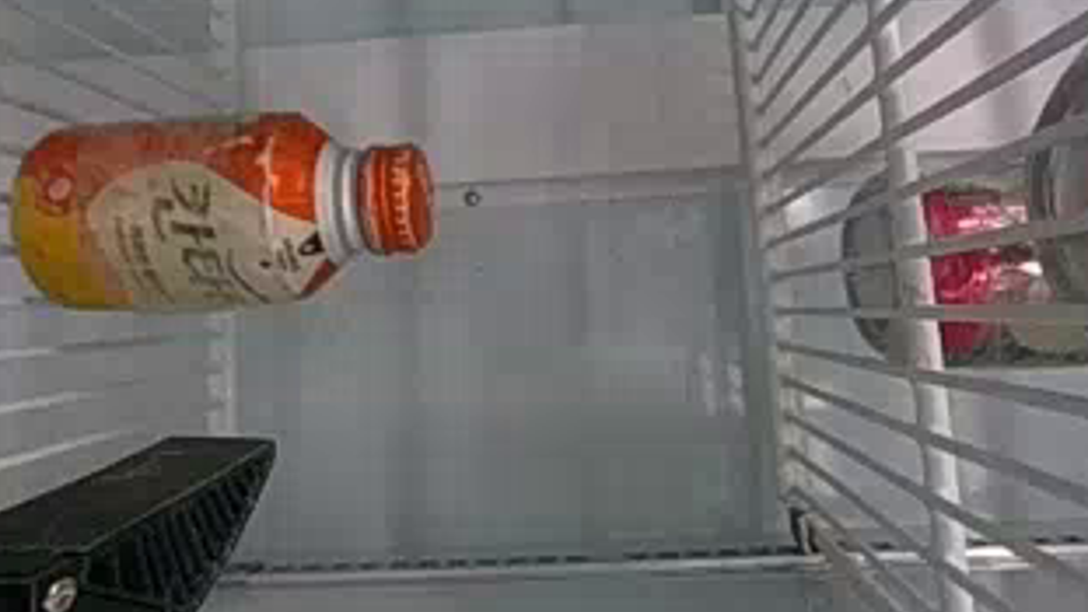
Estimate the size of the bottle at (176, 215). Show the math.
Real size ≈ 13.4 cm
Edges: (12, 226), (431, 200)
Apparent size = sqrt((431 - 12)^2 + (226 - 200)^2) = 420 px
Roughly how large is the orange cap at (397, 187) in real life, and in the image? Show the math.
Real size ≈ 3.4 cm
Edges: (397, 148), (397, 253)
Apparent size = 253 - 148 = 105 px
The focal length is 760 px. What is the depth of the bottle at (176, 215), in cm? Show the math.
Distance from the camera = focal length * real size / apparent size = 760 * 13.4 / 420 = 24.2 cm
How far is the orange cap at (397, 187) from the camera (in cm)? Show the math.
Distance from the camera = focal length * real size / apparent size = 760 * 3.4 / 105 = 24.6 cm
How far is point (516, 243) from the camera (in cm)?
41.2
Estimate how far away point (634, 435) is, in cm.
39.3
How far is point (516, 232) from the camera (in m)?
0.413
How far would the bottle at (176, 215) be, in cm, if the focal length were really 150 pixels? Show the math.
Distance from the camera = focal length * real size / apparent size = 150 * 13.4 / 420 = 4.8 cm
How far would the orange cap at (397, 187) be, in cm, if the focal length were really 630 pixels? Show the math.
Distance from the camera = focal length * real size / apparent size = 630 * 3.4 / 105 = 20.4 cm
